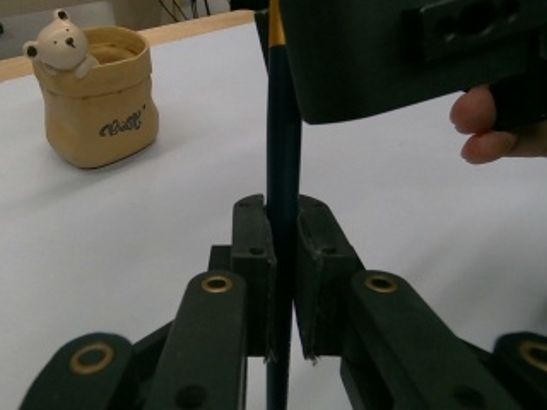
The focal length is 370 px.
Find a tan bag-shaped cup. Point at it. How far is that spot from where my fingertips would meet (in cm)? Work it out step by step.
Where the fingertips would meet: pixel (271, 229), depth ~ 11.4 cm
Tan bag-shaped cup: pixel (101, 106), depth ~ 24.6 cm
Forward = object depth - fingertip depth = 24.6 - 11.4 = 13.2 cm
Right of the fingertips ~ -10.1 cm
Down from the fingertips ~ -7.3 cm
Straight-line distance = sqrt(forward**2 + right**2 + down**2) = sqrt(13.2**2 + (-10.1)**2 + (-7.3)**2) = 18.2 cm
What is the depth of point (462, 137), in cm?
33.7
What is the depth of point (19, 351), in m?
0.182
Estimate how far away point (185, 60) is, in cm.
41.4
